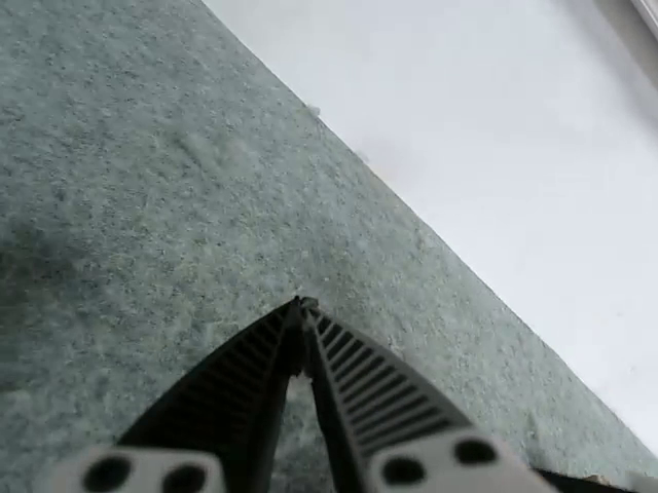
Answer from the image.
(1) How far away from the viewer does the surface at <512, 316> sit? Reply in plain English.
Solution: The surface at <512, 316> sits 50.4 centimeters from the camera.
(2) What depth does the camera see the surface at <232, 283> at? Reply in plain English.
Solution: The depth of the surface at <232, 283> is 24.5 centimeters.
(3) I'm trying to figure out if the surface at <33, 214> or the surface at <86, 60> is closer to the camera. Which? Reply in plain English.
Solution: Depth-wise, of the surface at <33, 214> and the surface at <86, 60>, the nearer is the surface at <33, 214>.
(4) So how far away from us is the surface at <20, 290> in this picture? Reply in plain English.
Solution: The range from the camera to the surface at <20, 290> is 17.1 centimeters.
